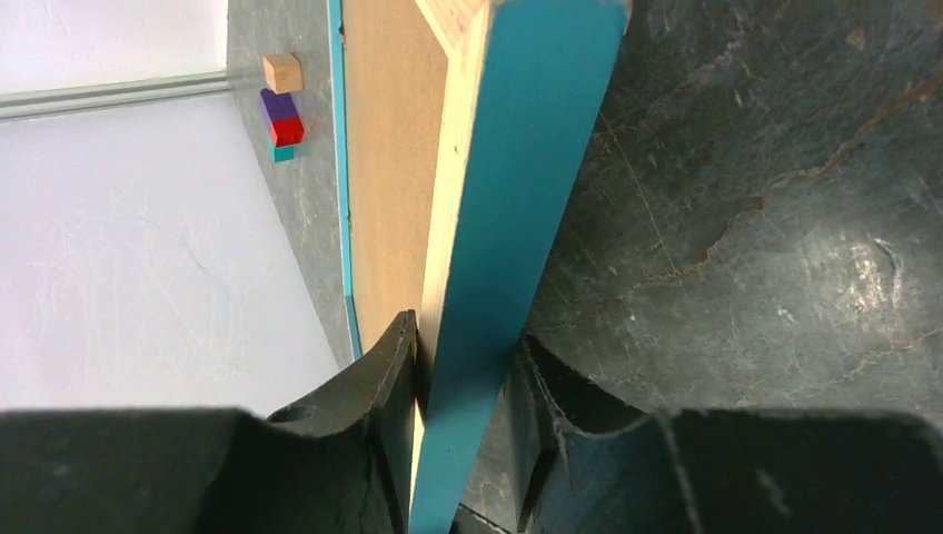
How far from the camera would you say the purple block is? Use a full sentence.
The purple block lies at roughly 552 mm from the camera.

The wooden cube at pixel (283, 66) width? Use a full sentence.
Edge to edge, the wooden cube at pixel (283, 66) spans 37 mm.

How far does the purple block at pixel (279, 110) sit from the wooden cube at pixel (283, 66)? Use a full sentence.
Taking depth into account, the wooden cube at pixel (283, 66) and the purple block at pixel (279, 110) are 76 mm apart.

